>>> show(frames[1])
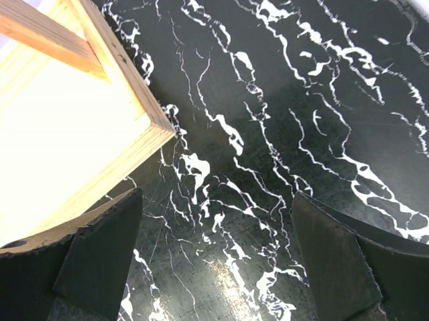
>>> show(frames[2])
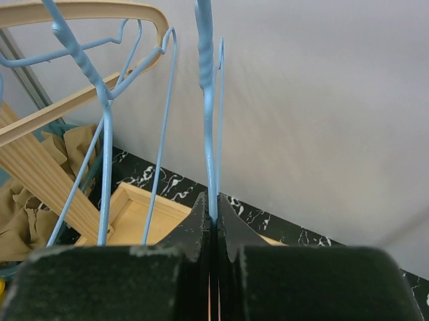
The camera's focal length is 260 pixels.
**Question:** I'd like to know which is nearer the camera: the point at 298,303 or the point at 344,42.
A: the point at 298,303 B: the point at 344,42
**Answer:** A

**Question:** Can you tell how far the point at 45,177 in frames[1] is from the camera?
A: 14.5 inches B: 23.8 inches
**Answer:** A

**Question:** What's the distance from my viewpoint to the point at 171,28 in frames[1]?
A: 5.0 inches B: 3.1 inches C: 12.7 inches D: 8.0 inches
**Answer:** C

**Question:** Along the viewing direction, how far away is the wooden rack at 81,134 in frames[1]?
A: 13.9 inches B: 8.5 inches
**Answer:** A

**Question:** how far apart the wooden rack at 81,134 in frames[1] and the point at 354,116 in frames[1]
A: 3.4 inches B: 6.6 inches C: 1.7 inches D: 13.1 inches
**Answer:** D

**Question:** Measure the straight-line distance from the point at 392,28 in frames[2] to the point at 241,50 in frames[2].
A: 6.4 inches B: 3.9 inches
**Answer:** A

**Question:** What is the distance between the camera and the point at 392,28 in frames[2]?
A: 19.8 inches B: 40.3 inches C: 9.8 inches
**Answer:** C

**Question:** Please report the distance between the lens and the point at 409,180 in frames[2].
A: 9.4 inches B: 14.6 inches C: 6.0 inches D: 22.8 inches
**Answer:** B

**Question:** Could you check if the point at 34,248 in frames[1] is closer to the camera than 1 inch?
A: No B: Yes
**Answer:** A

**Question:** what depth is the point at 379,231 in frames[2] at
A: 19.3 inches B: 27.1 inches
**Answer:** A

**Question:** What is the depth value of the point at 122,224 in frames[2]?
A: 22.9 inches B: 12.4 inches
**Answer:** A

